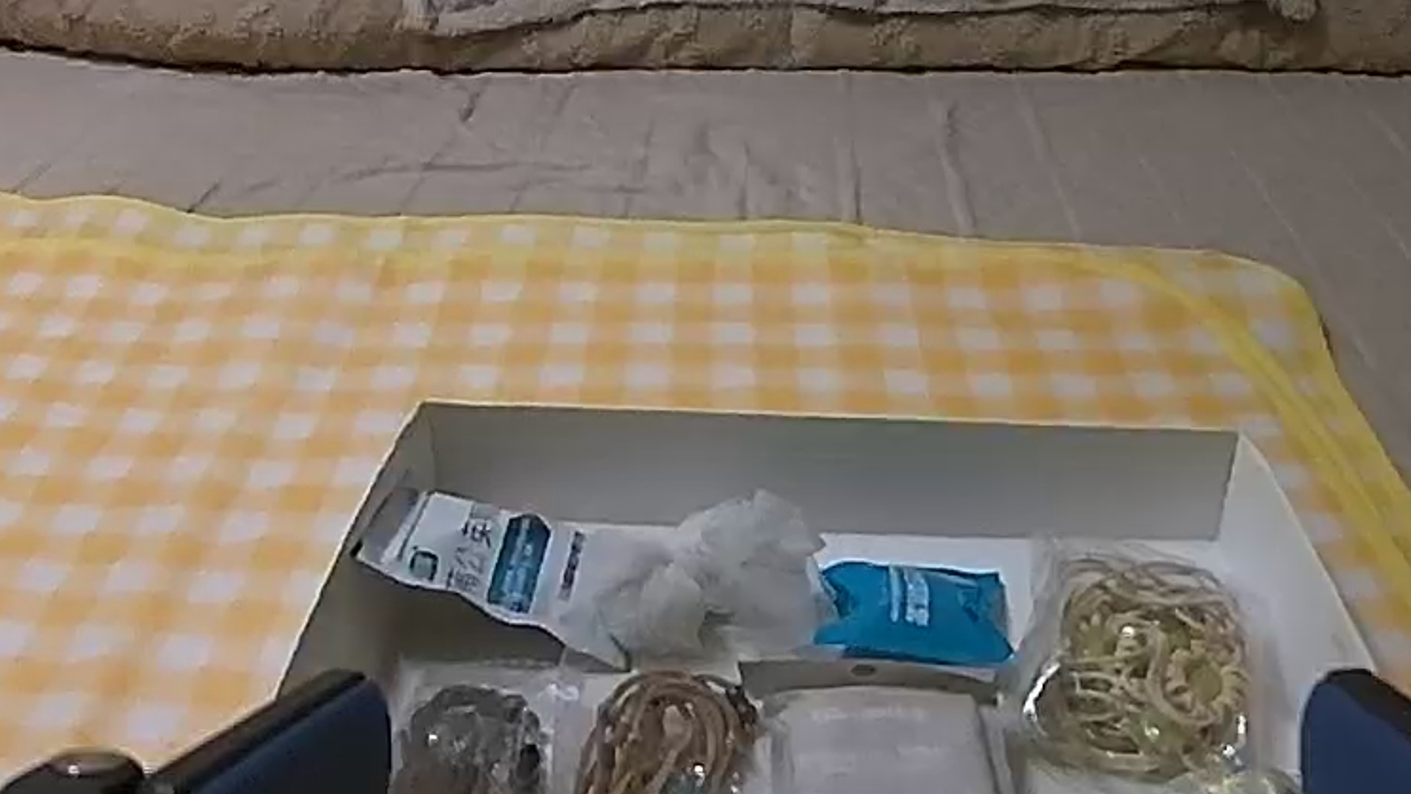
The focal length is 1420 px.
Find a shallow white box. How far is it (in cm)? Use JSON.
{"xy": [895, 491], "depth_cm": 52.8}
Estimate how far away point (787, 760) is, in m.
0.398
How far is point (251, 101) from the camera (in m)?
0.927
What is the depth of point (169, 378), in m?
0.609
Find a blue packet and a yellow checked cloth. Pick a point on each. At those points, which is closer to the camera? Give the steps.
Blue packet: pixel (895, 610), depth ≈ 46.1 cm
Yellow checked cloth: pixel (40, 473), depth ≈ 53.5 cm
Comparison: 46.1 < 53.5
Closer to the camera: blue packet
